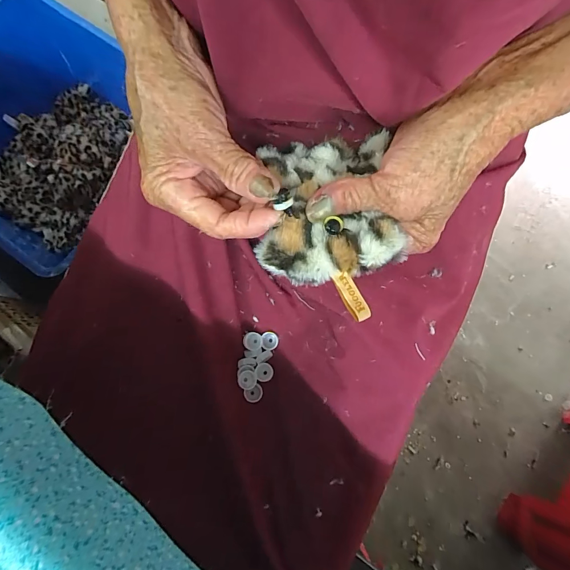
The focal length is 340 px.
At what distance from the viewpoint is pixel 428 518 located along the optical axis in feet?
2.530

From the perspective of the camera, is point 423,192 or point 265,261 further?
point 265,261

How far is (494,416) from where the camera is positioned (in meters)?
0.855

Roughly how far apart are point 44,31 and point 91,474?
47.84 inches

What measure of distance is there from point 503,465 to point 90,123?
1403mm

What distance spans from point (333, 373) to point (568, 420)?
91.6 centimetres

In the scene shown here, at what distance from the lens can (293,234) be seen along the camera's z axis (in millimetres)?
214

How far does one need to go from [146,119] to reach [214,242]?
0.416 feet

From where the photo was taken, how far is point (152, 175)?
0.200m

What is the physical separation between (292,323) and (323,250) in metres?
0.121

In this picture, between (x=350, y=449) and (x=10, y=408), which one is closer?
(x=10, y=408)

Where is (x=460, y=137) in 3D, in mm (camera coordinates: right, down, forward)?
(87, -73, 167)

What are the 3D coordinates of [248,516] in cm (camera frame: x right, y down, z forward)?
(-3.0, 18.9, 27.6)

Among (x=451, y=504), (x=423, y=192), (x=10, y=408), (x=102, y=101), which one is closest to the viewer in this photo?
(x=10, y=408)

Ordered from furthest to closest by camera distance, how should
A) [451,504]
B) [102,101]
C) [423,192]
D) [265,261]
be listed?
[102,101], [451,504], [265,261], [423,192]

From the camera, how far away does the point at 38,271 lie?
59.8 centimetres

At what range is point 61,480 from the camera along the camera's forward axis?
130 mm

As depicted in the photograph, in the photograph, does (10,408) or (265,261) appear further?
(265,261)

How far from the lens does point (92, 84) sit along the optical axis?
0.996 m

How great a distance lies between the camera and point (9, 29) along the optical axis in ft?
2.827

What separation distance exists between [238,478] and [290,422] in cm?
6.2

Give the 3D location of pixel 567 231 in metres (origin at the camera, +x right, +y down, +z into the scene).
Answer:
(0.829, -0.156, 0.995)

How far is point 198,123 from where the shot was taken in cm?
18.4
